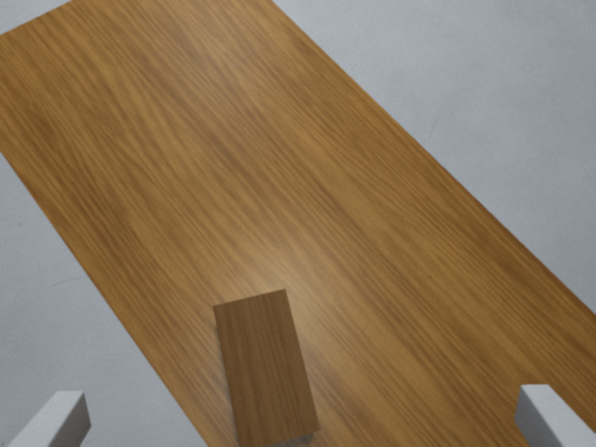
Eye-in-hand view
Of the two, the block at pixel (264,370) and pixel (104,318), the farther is pixel (104,318).
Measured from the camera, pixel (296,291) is 10 inches away.
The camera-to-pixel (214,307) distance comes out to 8 inches.
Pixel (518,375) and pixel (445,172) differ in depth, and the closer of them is pixel (518,375).
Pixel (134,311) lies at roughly 9 inches from the camera.
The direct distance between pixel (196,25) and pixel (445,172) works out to 8 inches.
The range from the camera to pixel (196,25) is 12 inches.
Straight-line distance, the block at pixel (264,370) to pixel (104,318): 4 inches.
